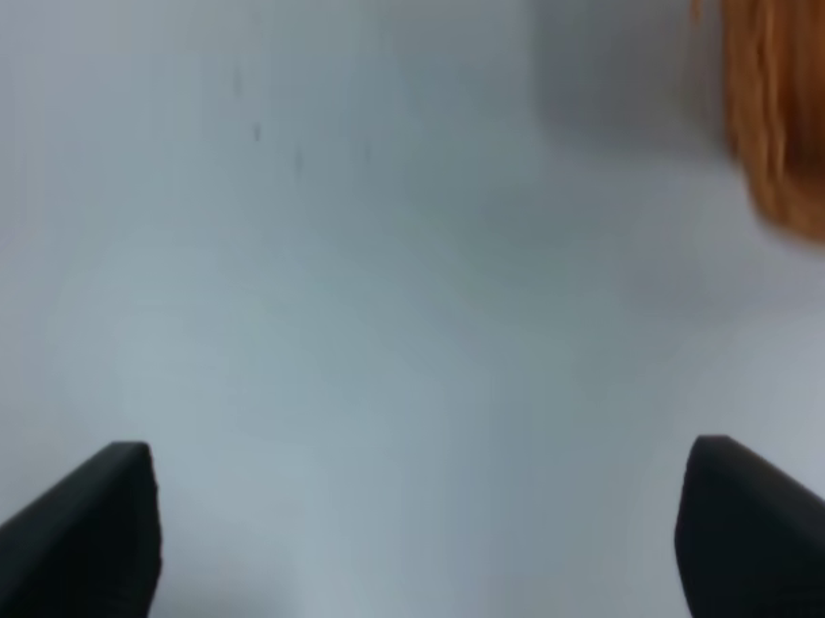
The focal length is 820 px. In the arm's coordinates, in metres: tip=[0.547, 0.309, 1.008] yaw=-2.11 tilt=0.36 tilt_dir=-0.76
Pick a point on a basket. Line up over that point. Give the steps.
Basket: at (771, 103)
Where the gripper would land: (357, 330)
Gap right in the image ≈ 0.191 m
Gap up in the image ≈ 0.104 m
Image right, in the arm's axes = (cos(yaw), sin(yaw)) = (cos(-2.11), sin(-2.11)) = (-0.513, -0.858)
Image up, in the arm's axes = (-sin(yaw), cos(yaw)) = (0.858, -0.513)
Move = gap right × image right + gap up × image up = 0.191 × (-0.513, -0.858) + 0.104 × (0.858, -0.513) = (-0.009, -0.217) m
Target = tip + move = (0.547, 0.309) + (-0.009, -0.217) = (0.538, 0.092) m
Distance to move = √((-0.009)² + (-0.217)²) = 0.217 m
Lined up before moving (within 0.02 m)? 0.217 ≥ 0.02, so no
